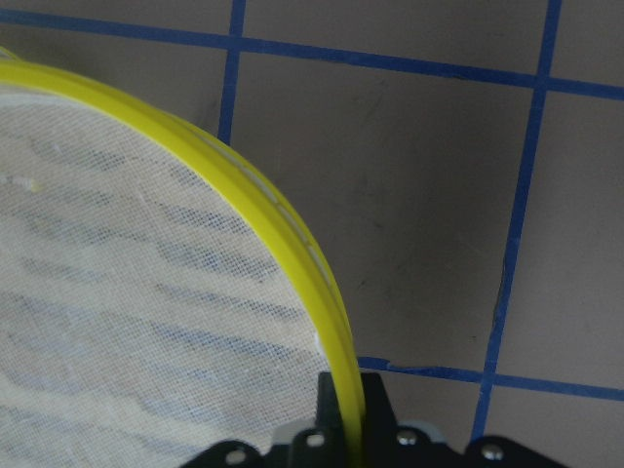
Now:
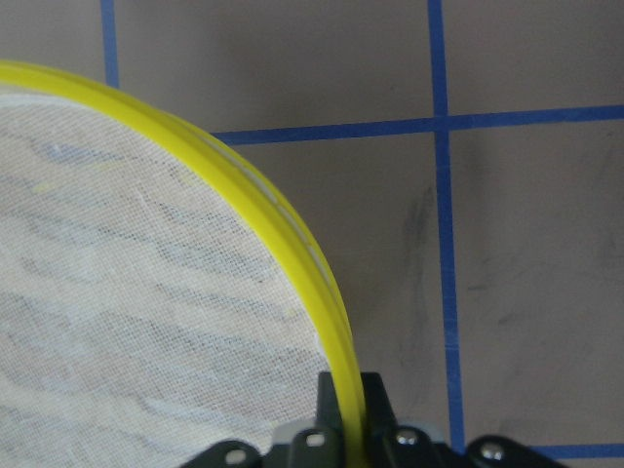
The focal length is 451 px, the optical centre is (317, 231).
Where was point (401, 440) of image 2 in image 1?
on the gripper
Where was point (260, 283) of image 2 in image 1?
moved
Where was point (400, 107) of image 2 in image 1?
[210, 21]
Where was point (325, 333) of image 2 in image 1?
moved
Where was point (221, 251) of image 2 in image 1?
moved
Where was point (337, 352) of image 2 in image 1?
moved
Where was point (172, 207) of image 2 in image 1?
moved
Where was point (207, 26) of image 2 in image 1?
out of view
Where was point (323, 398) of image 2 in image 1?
on the gripper
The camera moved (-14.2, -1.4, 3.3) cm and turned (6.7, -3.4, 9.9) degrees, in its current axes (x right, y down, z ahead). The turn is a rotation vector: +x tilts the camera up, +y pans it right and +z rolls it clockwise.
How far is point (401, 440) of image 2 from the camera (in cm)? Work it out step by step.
Same point in image 1: it moves with the camera, so can't triangulate
Depth ~ 11.1 cm
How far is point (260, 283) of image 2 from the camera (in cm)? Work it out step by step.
Same point in image 1: it moved, so can't triangulate
Depth ~ 15.3 cm
